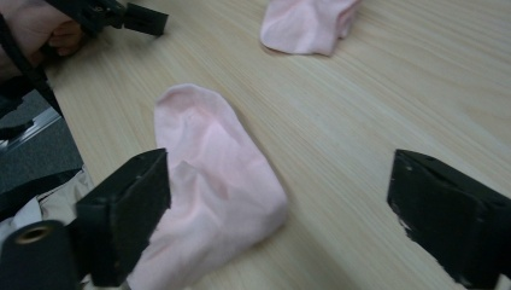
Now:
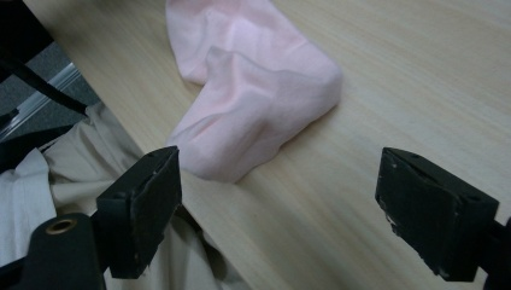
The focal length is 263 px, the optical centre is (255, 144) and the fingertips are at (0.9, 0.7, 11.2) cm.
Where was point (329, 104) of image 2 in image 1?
[272, 229]
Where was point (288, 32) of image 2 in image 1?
[250, 150]
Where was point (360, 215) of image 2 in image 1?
out of view
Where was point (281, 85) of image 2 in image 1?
[229, 215]
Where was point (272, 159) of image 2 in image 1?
[221, 267]
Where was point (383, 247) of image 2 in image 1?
out of view
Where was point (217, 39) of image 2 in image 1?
[193, 142]
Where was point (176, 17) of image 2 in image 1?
[163, 114]
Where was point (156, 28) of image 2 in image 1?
[146, 116]
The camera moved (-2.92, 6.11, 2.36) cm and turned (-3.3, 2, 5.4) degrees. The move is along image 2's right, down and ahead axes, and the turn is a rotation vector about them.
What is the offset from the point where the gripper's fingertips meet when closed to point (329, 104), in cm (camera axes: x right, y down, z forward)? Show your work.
Match in image 1: (272, 229)
Lens distortion: small
Corrected for the turn = (272, 229) rotated by (3.3, -2, -5.4) degrees = (270, 211)
Shift in y = 211 − 104 = 107 px
Pixels from centre = 211 − 144 = 67 px
Depth = (focal length × move down − pixels from centre × move ahead) ÷ shift = (263 × 6.11 − 67 × 2.36) ÷ 107 = (1606.93 − 158.12) ÷ 107 = 1448.81 ÷ 107 = 13.5 cm
Right of the camera = (x − centre x) × depth ÷ focal length = (329 − 255) × 13.5 ÷ 263 = 3.8 cm
Down from the camera = (y − centre y) × depth ÷ focal length = (104 − 144) × 13.5 ÷ 263 = -2.1 cm
From the fingertips = (right, down, depth) − fingertips = (3.8, -2.1, 13.5) − (0.9, 0.7, 11.2) = (2.9, -2.8, 2.3) cm
Between the fingers? no
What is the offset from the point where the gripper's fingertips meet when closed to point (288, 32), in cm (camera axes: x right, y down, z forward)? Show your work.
Match in image 1: (250, 150)
Lens distortion: small
Corrected for the turn = (250, 150) rotated by (3.3, -2, -5.4) degrees = (241, 136)
Shift in y = 136 − 32 = 104 px
Pixels from centre = 136 − 144 = -8 px
Depth = (focal length × move down − pixels from centre × move ahead) ÷ shift = (263 × 6.11 − (-8) × 2.36) ÷ 104 = (1606.93 − (-18.88)) ÷ 104 = 1625.81 ÷ 104 = 15.6 cm
Right of the camera = (x − centre x) × depth ÷ focal length = (288 − 255) × 15.6 ÷ 263 = 2.0 cm
Down from the camera = (y − centre y) × depth ÷ focal length = (32 − 144) × 15.6 ÷ 263 = -6.6 cm
From the fingertips = (right, down, depth) − fingertips = (2.0, -6.6, 15.6) − (0.9, 0.7, 11.2) = (1.1, -7.3, 4.4) cm
Between the fingers? no
